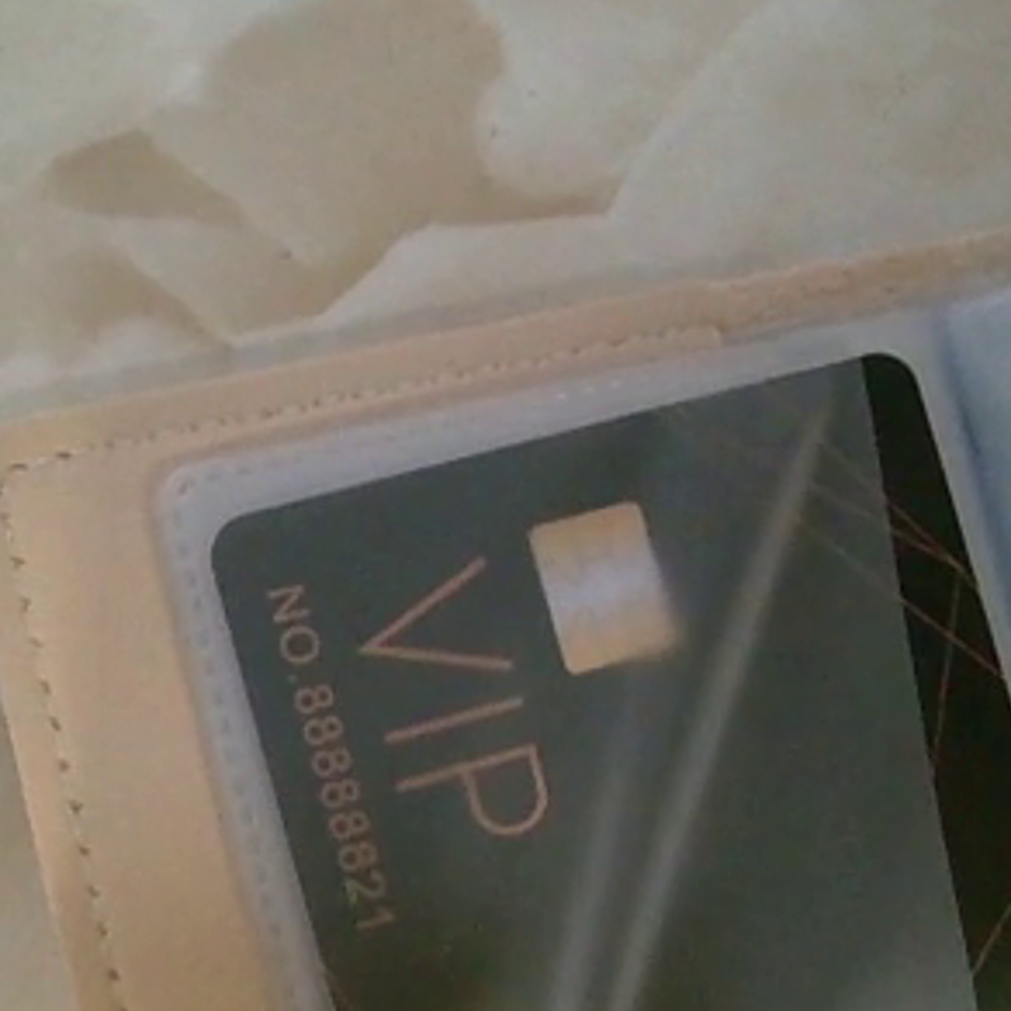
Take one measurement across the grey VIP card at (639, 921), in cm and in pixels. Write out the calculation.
Physical size ≈ 4.7 cm
Edge pixels: (332, 1001), (939, 844)
Size in the image = √((939 - 332)² + (1001 - 844)²) = 627 px
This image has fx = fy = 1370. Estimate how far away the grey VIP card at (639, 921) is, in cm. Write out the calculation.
Distance from the camera = focal length × physical size / size in the image = 1370 × 4.7 / 627 = 10.3 cm
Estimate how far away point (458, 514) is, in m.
0.104
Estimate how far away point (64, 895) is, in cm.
10.1
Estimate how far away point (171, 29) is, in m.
0.114
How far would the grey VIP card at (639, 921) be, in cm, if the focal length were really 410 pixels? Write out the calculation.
Distance from the camera = focal length × physical size / size in the image = 410 × 4.7 / 627 = 3.1 cm
